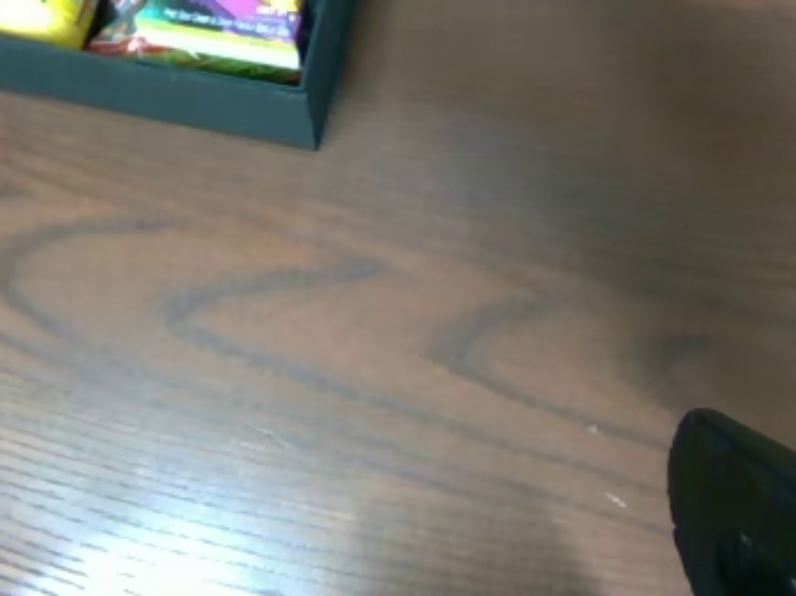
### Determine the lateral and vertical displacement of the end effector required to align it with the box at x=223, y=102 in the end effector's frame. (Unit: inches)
Left by 1.4in, down by 1.4in.

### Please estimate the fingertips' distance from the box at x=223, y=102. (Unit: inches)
10.8in.

